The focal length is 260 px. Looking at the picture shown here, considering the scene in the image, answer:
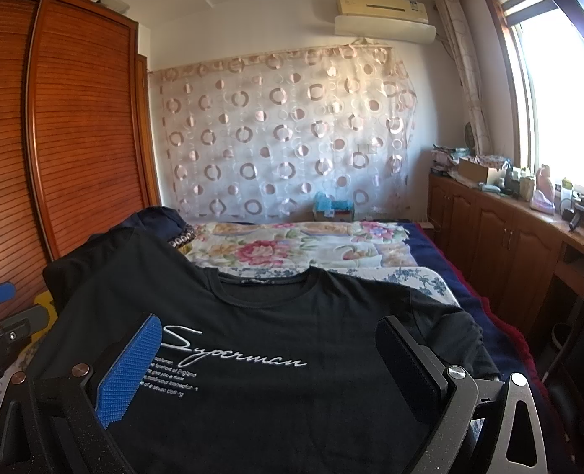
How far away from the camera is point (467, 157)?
1.53 m

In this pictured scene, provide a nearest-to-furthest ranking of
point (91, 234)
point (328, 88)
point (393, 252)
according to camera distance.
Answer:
point (91, 234)
point (393, 252)
point (328, 88)

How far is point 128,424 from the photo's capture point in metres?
0.17

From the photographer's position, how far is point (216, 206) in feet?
7.31

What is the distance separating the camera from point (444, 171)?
1.78 meters

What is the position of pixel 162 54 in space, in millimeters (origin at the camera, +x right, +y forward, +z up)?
(-1159, 1741, 1731)

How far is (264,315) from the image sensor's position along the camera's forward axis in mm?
352

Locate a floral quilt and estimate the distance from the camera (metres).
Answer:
(301, 245), 1.278 metres

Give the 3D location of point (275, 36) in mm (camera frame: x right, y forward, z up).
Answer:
(-92, 1683, 1681)

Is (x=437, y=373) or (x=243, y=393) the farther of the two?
(x=243, y=393)

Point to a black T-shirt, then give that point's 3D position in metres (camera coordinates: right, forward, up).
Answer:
(267,320), at (-0.033, 0.344, -0.116)

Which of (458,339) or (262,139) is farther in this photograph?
(262,139)

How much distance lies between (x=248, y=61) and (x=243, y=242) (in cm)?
155.6

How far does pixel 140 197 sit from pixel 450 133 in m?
2.43

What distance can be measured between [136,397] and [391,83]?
2340 millimetres

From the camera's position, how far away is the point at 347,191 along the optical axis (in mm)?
2112

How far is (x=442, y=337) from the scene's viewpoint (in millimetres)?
269

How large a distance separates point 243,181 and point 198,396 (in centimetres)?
204.8

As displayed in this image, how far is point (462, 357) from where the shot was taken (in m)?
0.24
